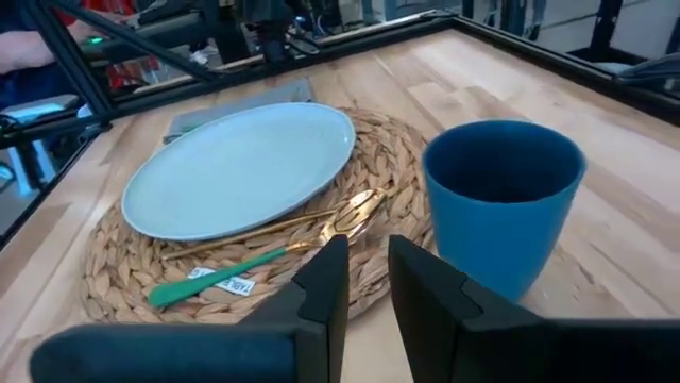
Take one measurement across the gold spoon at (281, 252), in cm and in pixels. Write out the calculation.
Physical span ≈ 18.3 cm
Edges: (163, 306), (377, 209)
Span in the image = sqrt((377 - 163)^2 + (306 - 209)^2) = 235 px
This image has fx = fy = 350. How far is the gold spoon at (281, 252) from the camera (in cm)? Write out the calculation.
Depth = focal length * physical span / span in the image = 350 * 18.3 / 235 = 27.3 cm
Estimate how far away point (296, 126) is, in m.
0.46
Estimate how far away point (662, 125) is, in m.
0.34
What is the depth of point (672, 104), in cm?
34.1
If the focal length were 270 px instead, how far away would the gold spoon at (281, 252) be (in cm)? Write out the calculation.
Depth = focal length * physical span / span in the image = 270 * 18.3 / 235 = 21.0 cm
